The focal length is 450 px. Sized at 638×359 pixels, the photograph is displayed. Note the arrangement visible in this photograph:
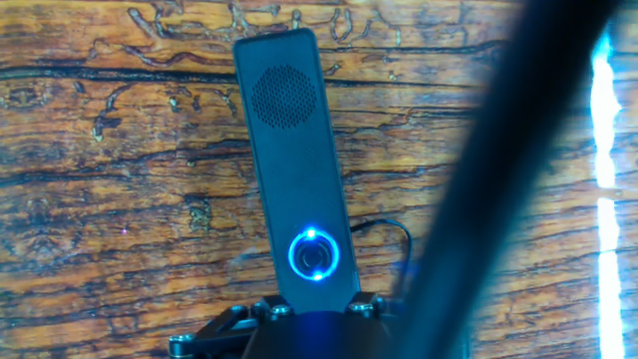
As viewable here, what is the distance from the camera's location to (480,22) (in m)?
0.375

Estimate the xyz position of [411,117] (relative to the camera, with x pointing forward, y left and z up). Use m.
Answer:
(0.376, -0.074, 0.057)

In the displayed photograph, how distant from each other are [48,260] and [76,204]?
0.162 feet

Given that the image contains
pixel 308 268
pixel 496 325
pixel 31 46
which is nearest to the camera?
pixel 308 268

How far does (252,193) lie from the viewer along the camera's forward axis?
36.7 cm

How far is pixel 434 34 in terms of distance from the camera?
1.221ft

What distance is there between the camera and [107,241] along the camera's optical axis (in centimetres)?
35.9

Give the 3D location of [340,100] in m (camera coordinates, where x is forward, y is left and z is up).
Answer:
(0.369, -0.014, 0.070)

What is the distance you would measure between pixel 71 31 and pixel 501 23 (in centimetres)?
34.4

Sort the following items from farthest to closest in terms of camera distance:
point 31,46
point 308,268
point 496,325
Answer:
1. point 496,325
2. point 31,46
3. point 308,268

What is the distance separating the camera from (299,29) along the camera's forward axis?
0.325m

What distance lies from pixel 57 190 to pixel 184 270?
0.381 feet

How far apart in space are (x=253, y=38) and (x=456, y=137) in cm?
18.2

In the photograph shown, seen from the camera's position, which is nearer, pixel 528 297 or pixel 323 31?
pixel 323 31

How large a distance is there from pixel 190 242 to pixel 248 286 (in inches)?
2.33

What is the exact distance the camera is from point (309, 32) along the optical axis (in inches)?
12.75

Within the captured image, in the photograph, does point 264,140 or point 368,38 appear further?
point 368,38

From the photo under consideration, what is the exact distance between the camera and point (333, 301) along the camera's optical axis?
331 millimetres

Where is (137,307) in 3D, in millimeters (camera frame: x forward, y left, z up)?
(365, 150, -98)

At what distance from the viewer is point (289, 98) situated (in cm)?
32.1

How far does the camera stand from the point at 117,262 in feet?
1.184

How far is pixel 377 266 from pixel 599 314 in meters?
0.208
